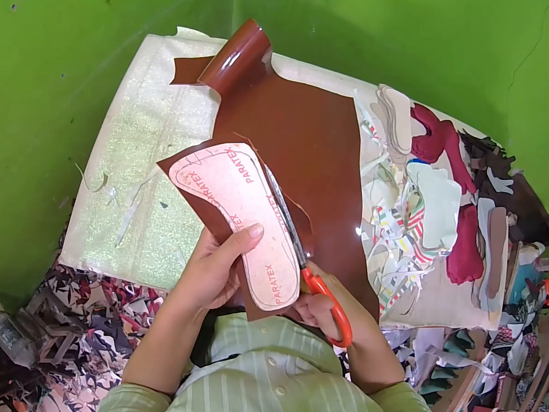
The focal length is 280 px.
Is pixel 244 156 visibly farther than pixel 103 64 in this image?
No

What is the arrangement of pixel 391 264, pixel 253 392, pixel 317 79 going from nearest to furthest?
pixel 253 392 < pixel 391 264 < pixel 317 79

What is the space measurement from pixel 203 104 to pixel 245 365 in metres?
0.529

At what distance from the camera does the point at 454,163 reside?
0.682m

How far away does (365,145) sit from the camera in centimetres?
64.0

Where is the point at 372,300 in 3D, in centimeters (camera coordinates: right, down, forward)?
(19.6, 18.6, 51.2)

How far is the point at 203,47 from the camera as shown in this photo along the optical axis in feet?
2.047

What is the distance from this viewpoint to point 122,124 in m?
0.539

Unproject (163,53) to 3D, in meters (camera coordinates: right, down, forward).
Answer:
(-0.266, -0.376, 0.582)

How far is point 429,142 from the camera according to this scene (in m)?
0.664

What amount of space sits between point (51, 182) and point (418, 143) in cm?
118.9

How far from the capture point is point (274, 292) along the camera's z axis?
24.6cm

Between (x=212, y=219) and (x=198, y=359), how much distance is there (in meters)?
0.243

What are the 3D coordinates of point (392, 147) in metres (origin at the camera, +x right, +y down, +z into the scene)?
(0.296, -0.138, 0.643)

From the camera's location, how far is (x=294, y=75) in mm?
634

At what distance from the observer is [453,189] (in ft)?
1.994

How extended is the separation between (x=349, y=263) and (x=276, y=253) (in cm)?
31.9

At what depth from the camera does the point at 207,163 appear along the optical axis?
0.788 feet

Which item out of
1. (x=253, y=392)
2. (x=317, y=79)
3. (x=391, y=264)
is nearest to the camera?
(x=253, y=392)

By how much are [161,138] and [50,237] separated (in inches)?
33.79

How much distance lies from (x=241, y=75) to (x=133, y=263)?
0.430 meters

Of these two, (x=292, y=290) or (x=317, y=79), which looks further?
(x=317, y=79)

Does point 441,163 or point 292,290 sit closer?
point 292,290
